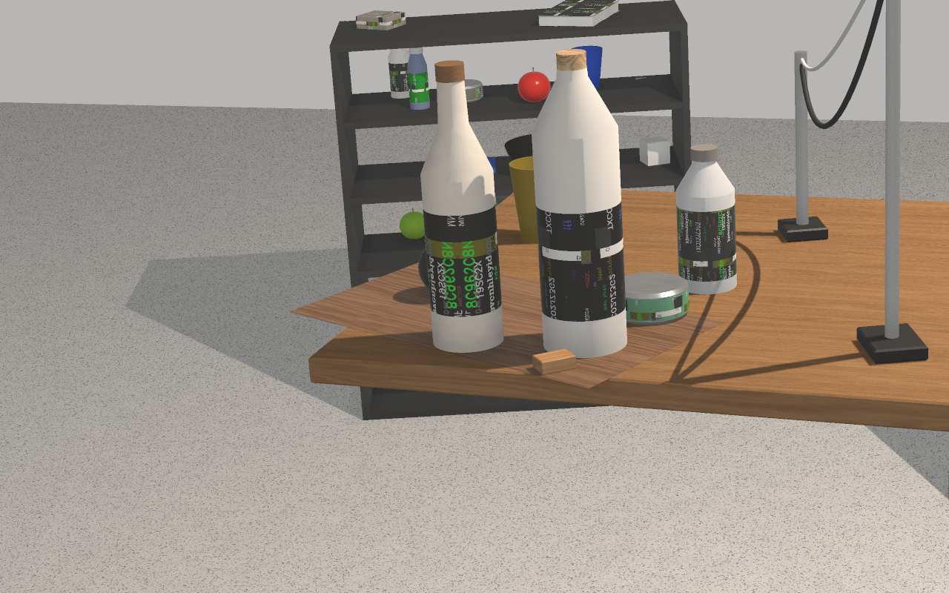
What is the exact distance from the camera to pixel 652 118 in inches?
266.43

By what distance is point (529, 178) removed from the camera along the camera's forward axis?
2.336 metres

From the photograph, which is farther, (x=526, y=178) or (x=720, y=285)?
(x=526, y=178)

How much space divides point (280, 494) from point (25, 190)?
2.829 m

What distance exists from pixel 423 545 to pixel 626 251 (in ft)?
4.708

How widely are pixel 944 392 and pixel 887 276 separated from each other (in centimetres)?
14.6

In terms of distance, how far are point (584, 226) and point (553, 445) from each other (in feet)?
7.032

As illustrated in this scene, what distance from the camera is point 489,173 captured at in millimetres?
1975

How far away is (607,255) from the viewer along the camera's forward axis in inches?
76.73

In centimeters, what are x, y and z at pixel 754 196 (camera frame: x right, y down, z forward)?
(36.7, -13.2, 251.0)

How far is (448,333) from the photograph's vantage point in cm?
201.3

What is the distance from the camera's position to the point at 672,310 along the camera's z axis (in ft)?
6.746

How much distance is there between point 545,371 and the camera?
6.351 feet

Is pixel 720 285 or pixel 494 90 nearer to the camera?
pixel 720 285

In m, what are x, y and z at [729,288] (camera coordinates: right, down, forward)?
(0.287, -0.009, 2.151)

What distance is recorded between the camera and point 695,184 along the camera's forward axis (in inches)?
83.30

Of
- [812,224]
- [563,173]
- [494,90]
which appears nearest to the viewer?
[563,173]
